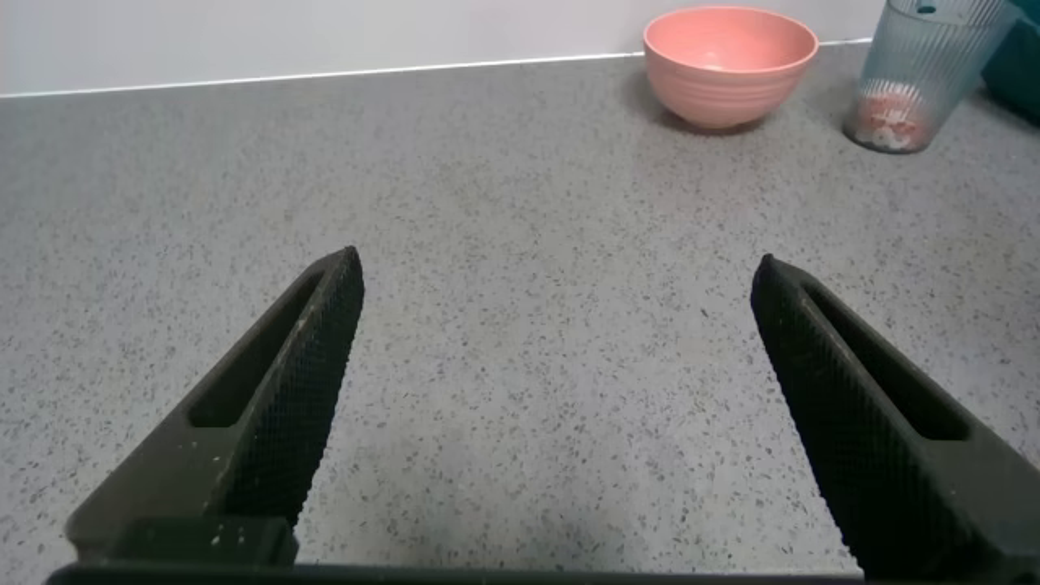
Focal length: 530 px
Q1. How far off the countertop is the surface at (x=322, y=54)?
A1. Approximately 24 millimetres.

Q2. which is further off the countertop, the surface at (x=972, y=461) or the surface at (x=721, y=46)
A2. The surface at (x=972, y=461).

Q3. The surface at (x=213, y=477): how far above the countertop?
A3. Approximately 196 millimetres.

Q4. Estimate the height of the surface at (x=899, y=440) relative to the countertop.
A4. Approximately 189 millimetres.

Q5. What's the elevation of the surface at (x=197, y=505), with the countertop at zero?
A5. Approximately 197 millimetres.

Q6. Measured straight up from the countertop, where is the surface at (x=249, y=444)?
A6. Approximately 194 millimetres.

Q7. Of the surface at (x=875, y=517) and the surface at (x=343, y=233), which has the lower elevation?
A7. The surface at (x=343, y=233).

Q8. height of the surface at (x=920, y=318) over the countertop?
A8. Approximately 0 millimetres.

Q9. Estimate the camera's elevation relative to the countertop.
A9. Approximately 259 millimetres.

